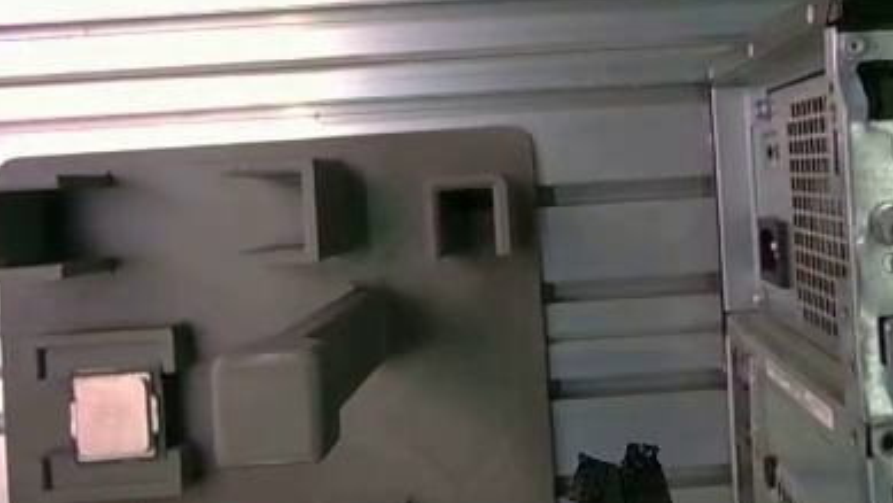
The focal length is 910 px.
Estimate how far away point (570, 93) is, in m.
0.379
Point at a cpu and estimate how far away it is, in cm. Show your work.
Pixel: (113, 416)
Edge pixels: (72, 416), (159, 416)
Span in the image = 159 - 72 = 87 px
Actual span ≈ 3.4 cm
Distance = focal length * actual span / span in the image = 910 * 3.4 / 87 = 35.6 cm
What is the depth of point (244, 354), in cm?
23.0
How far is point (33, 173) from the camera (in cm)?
36.5
